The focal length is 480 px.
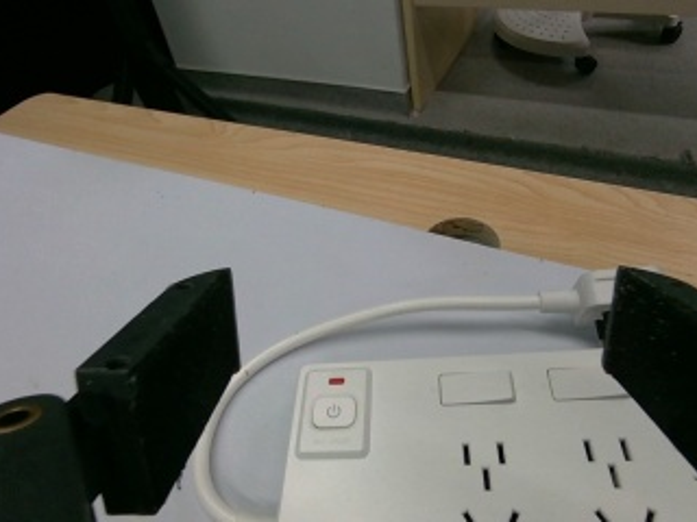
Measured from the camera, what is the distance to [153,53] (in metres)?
1.396

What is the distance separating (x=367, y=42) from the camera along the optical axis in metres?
1.419

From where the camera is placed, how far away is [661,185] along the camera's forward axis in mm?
1128

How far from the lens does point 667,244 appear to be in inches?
10.74

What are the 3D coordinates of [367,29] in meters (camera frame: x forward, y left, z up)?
(1.387, -0.057, 0.683)

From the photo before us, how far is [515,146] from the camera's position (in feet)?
4.357

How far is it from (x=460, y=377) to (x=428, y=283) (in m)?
0.077

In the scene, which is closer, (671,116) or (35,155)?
(35,155)

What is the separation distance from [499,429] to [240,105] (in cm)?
176.5

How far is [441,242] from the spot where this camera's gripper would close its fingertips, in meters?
0.175

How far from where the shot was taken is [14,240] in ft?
1.187

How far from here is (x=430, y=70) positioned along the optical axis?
5.001 ft

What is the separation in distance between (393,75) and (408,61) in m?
0.068

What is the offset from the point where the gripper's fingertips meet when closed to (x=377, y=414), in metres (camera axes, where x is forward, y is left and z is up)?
(0.080, 0.004, -0.056)

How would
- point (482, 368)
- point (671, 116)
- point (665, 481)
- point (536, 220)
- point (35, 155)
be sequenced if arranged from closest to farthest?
point (665, 481) < point (482, 368) < point (536, 220) < point (35, 155) < point (671, 116)

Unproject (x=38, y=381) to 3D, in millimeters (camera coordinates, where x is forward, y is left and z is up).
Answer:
(269, 169, -66)

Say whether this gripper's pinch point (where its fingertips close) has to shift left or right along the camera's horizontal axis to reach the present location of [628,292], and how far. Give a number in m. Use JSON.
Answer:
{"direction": "right", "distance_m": 0.041}

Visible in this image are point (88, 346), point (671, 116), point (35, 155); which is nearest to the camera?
point (88, 346)

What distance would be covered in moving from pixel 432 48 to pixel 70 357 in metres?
1.482

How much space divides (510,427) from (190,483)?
0.463ft

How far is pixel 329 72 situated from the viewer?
1.565m

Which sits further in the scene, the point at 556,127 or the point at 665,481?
the point at 556,127

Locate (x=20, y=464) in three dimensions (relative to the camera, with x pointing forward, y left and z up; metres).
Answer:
(0.052, 0.035, -0.022)

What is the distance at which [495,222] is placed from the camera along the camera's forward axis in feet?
1.024

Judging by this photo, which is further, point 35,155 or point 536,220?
point 35,155

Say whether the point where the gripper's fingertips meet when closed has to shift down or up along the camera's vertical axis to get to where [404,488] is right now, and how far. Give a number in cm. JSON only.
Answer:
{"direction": "down", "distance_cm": 7.6}

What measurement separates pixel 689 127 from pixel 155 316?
1.576 meters
